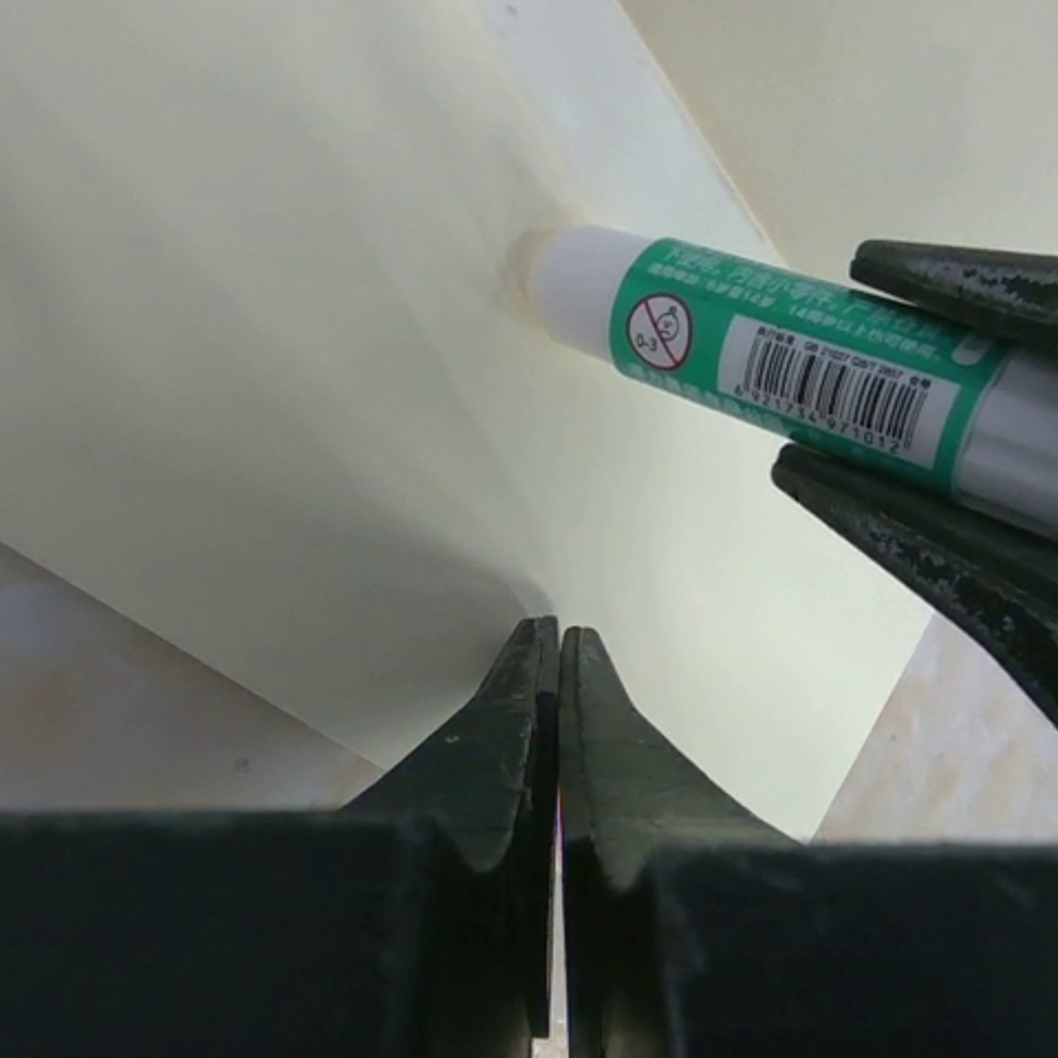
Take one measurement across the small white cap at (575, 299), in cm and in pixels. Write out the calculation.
Physical size ≈ 1.6 cm
Opposite edges: (560, 343), (600, 228)
Apparent size = √((600 − 560)² + (343 − 228)²) = 122 px
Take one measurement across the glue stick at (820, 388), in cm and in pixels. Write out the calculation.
Physical size ≈ 1.7 cm
Opposite edges: (803, 441), (852, 292)
Apparent size = √((852 − 803)² + (441 − 292)²) = 157 px
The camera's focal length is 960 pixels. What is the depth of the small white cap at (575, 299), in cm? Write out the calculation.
Distance from the camera = focal length × physical size / apparent size = 960 × 1.6 / 122 = 12.6 cm
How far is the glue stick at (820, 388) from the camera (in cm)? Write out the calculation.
Distance from the camera = focal length × physical size / apparent size = 960 × 1.7 / 157 = 10.4 cm
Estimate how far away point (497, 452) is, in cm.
14.3
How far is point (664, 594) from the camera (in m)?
0.170
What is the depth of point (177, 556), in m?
0.118
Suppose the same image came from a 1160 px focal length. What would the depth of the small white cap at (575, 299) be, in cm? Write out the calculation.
Distance from the camera = focal length × physical size / apparent size = 1160 × 1.6 / 122 = 15.2 cm
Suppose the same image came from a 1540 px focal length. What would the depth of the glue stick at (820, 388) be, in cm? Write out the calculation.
Distance from the camera = focal length × physical size / apparent size = 1540 × 1.7 / 157 = 16.7 cm
